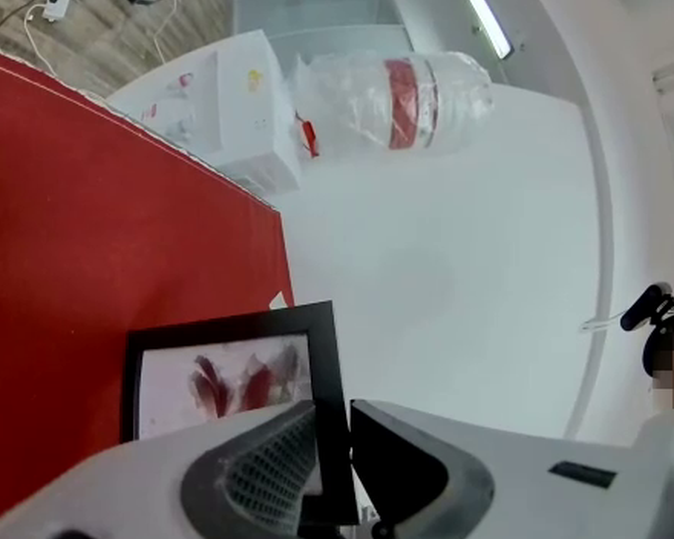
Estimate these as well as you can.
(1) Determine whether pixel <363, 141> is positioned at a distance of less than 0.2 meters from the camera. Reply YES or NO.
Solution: NO
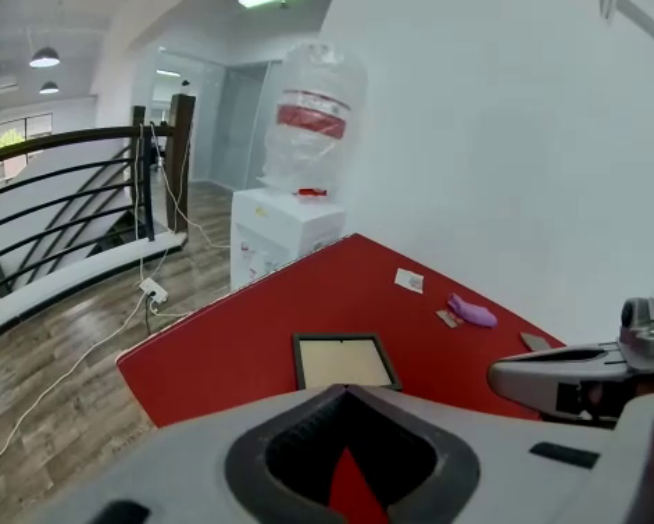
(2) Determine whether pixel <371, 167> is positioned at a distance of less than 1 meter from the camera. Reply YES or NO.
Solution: YES
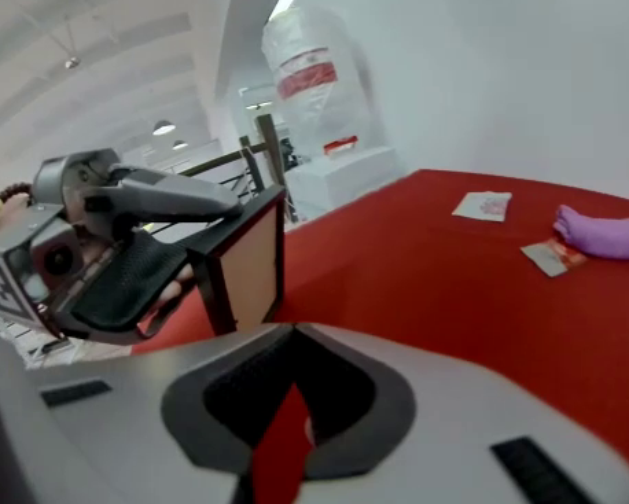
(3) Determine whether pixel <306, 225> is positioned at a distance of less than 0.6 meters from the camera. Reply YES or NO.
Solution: YES
